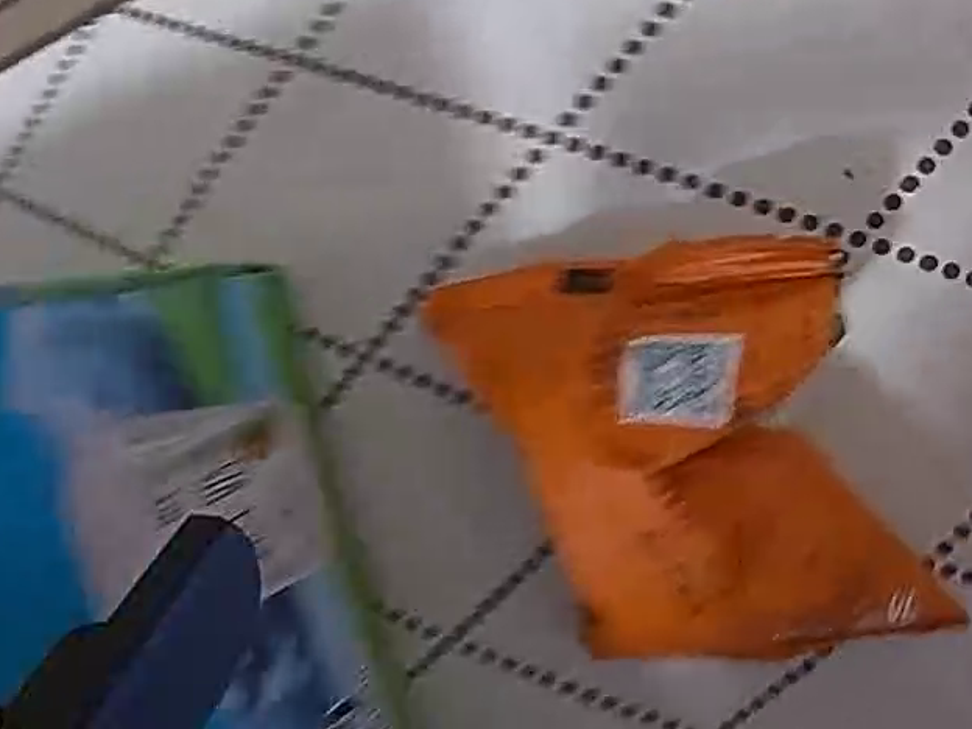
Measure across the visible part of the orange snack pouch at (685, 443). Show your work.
Real size ≈ 7.3 cm
Edges: (622, 257), (759, 660)
Size in the image = √((759 - 622)² + (660 - 257)²) = 426 px
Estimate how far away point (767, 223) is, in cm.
18.1
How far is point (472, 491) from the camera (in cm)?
19.7
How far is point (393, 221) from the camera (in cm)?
19.6
